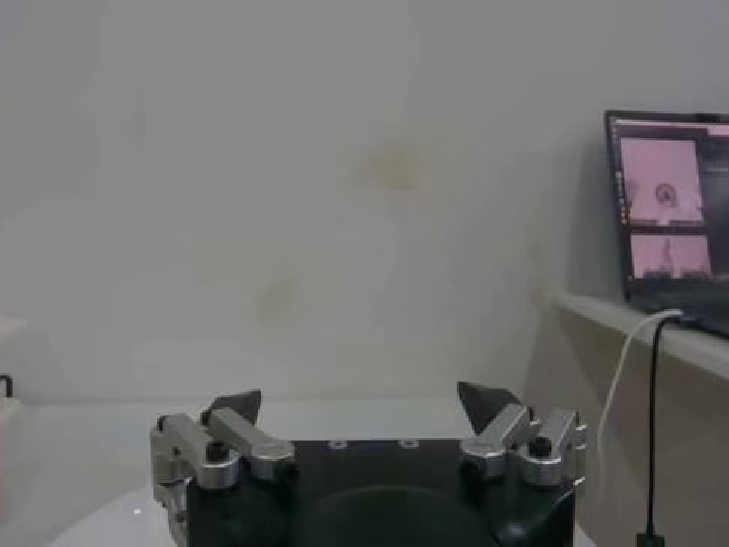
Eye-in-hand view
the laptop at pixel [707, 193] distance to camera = 66.0 cm
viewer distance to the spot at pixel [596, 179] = 69.3 cm
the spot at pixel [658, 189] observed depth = 65.1 cm
